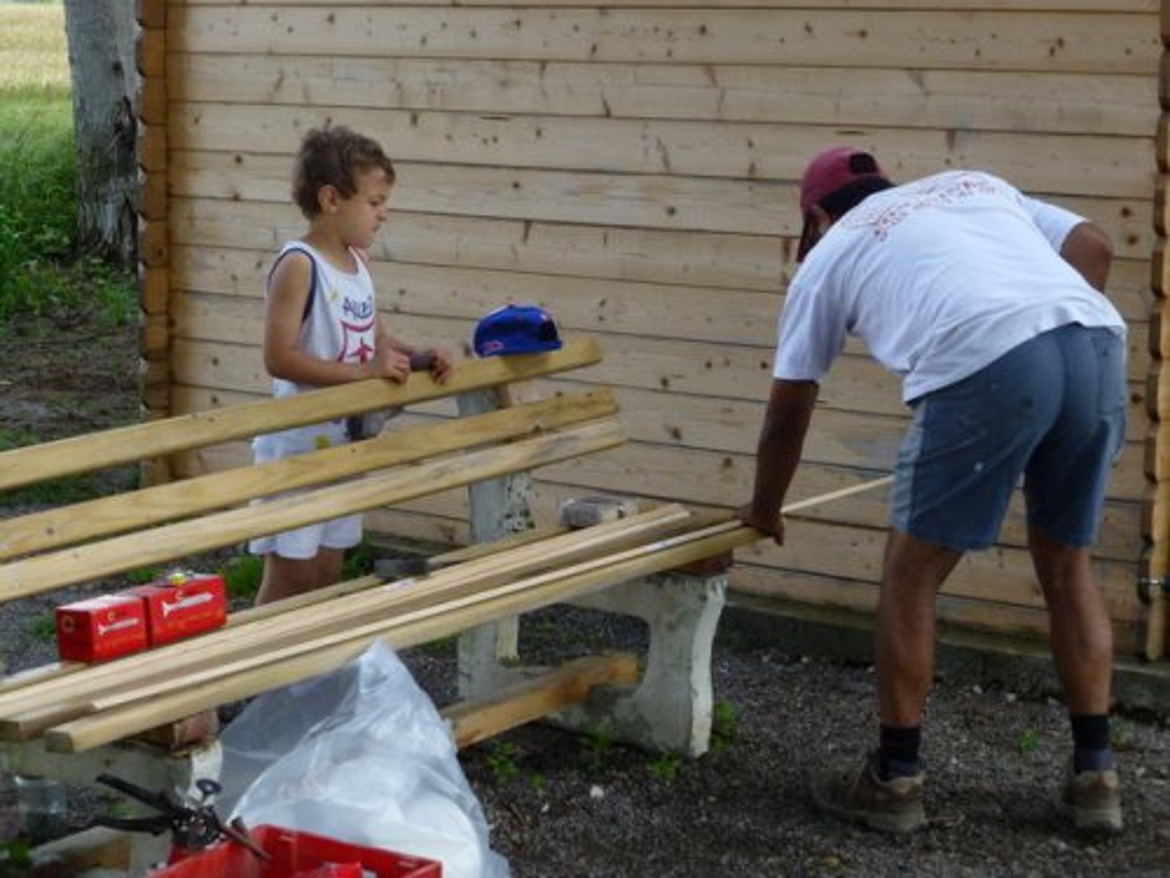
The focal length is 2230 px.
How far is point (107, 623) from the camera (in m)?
4.531
